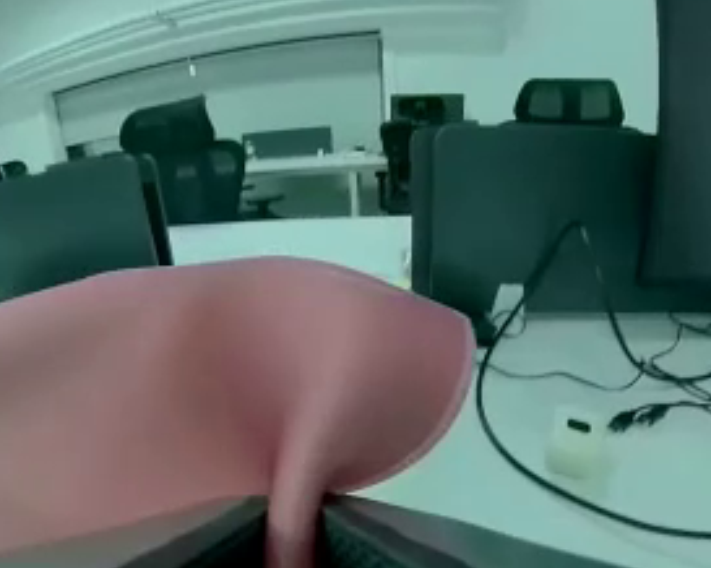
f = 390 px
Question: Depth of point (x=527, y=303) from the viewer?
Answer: That's 51.7 cm.

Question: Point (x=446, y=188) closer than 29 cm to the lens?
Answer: no

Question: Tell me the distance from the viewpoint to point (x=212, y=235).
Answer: 103.8 cm or so.

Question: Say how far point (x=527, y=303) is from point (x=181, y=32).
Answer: It's about 375.2 cm.

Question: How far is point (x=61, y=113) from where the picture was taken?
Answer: Depth: 346.7 cm.

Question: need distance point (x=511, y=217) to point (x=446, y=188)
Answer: roughly 8.8 cm

